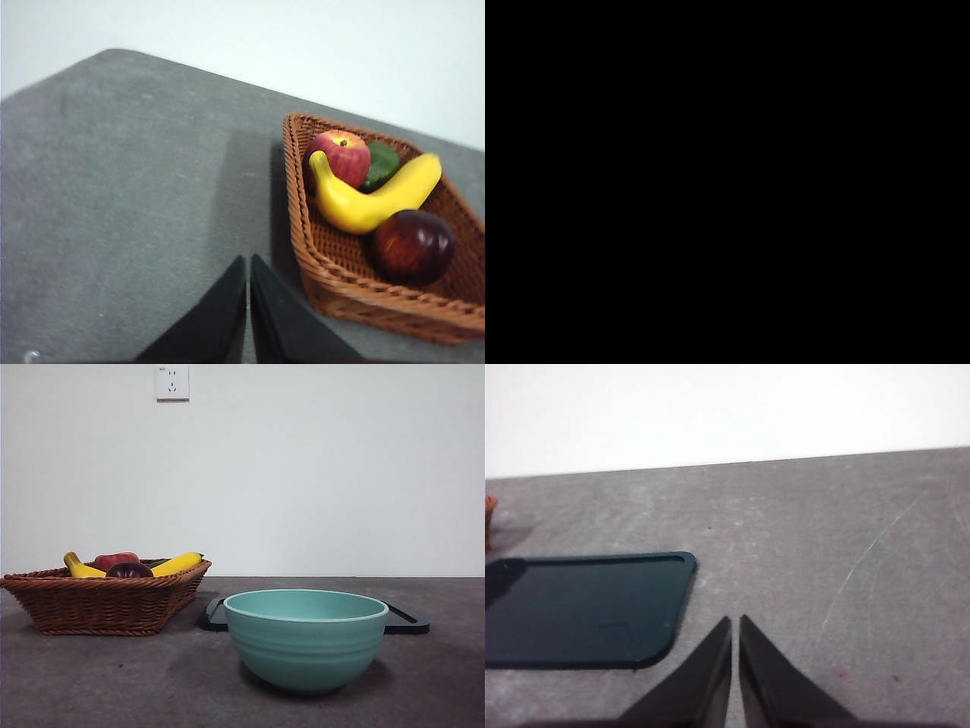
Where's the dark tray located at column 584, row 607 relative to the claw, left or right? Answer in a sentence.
With the gripper as reference, the dark tray located at column 584, row 607 sits to the left.
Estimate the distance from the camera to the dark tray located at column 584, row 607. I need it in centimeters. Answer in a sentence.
The camera sees the dark tray located at column 584, row 607 at a depth of 34.1 cm.
